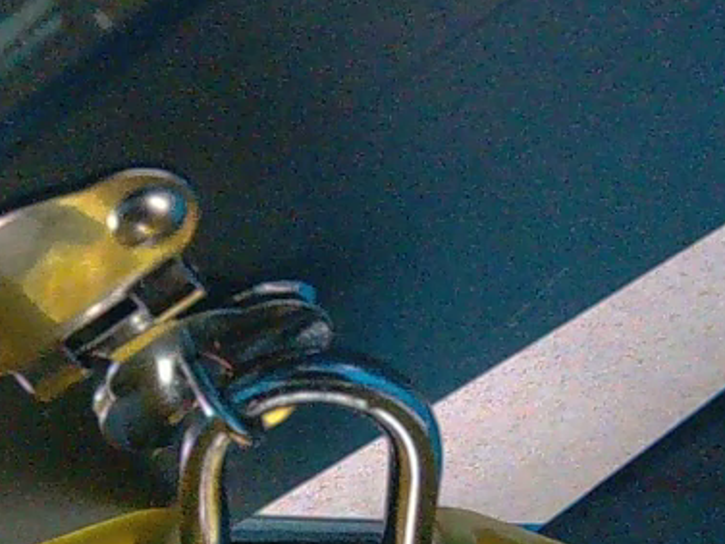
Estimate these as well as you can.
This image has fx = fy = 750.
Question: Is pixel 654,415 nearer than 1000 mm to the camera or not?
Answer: yep

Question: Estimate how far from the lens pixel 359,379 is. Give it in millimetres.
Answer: Roughly 64 mm.

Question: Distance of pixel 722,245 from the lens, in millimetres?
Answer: It's roughly 449 mm from the lens.

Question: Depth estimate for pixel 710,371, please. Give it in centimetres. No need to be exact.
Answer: That's 61 cm.

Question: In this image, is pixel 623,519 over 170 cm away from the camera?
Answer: nope

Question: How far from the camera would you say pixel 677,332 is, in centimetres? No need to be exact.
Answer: It's roughly 52 cm from the lens.

